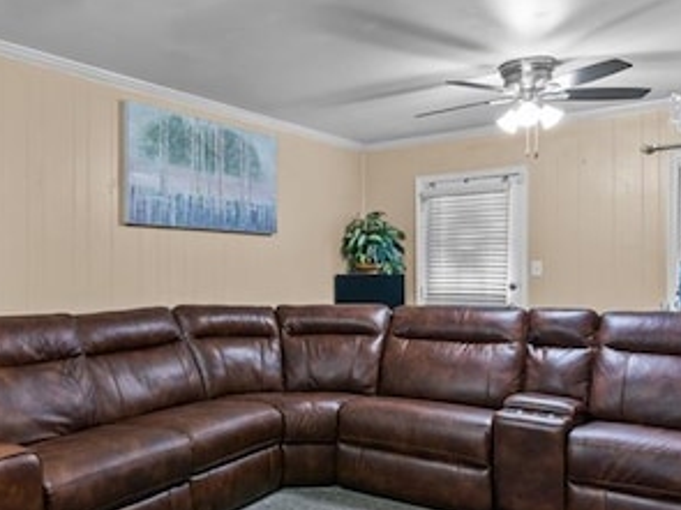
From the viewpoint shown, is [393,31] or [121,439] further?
[393,31]

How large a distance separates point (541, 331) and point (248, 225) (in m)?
2.30

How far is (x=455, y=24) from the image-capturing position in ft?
11.8

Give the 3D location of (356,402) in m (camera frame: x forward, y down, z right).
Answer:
(3.97, 0.88, 0.06)

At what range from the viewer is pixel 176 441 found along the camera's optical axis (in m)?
2.96

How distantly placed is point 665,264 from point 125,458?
424 cm

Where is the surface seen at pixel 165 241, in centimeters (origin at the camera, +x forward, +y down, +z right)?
(454, -10, -126)

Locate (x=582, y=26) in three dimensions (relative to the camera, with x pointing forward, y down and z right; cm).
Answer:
(373, -115, 117)

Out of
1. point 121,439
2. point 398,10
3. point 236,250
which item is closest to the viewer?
point 121,439

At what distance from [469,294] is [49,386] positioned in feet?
13.3

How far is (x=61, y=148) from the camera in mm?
3746

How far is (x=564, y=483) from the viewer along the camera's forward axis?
11.1ft

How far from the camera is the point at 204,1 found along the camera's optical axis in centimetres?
308

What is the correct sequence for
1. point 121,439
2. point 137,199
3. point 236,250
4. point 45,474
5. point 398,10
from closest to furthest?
1. point 45,474
2. point 121,439
3. point 398,10
4. point 137,199
5. point 236,250

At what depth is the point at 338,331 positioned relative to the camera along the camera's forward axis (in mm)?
4617

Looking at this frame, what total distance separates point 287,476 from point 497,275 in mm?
2966

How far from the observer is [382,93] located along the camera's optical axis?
16.0ft

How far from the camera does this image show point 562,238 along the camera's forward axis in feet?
18.9

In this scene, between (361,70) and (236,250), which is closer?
(361,70)

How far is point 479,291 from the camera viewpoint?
6.18 metres

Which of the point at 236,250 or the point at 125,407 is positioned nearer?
the point at 125,407

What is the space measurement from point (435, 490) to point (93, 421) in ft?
6.01

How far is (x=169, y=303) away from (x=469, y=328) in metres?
2.01
